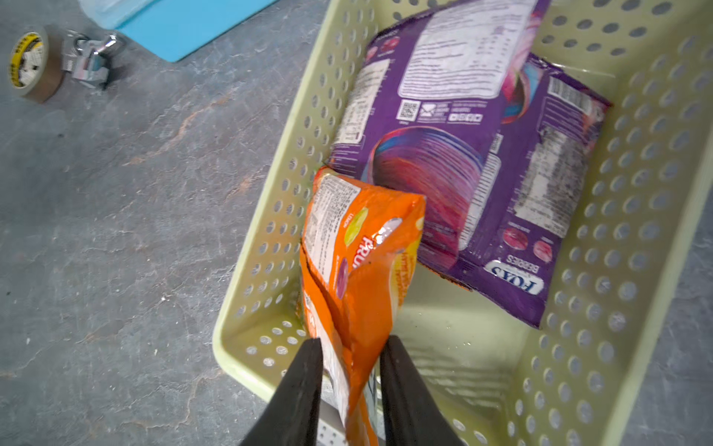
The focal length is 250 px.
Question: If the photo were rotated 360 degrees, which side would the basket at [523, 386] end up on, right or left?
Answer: right

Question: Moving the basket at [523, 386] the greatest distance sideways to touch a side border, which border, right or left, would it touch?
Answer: left

